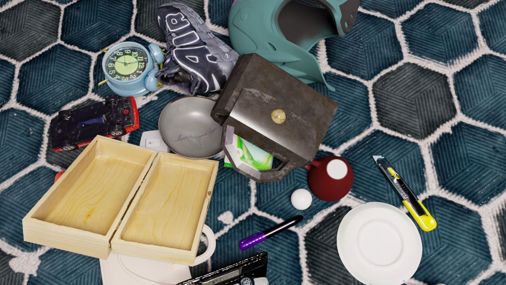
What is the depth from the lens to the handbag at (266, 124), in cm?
63.1
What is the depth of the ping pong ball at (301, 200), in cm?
69.2
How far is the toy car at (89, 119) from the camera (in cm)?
75.1
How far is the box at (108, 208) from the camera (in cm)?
62.1
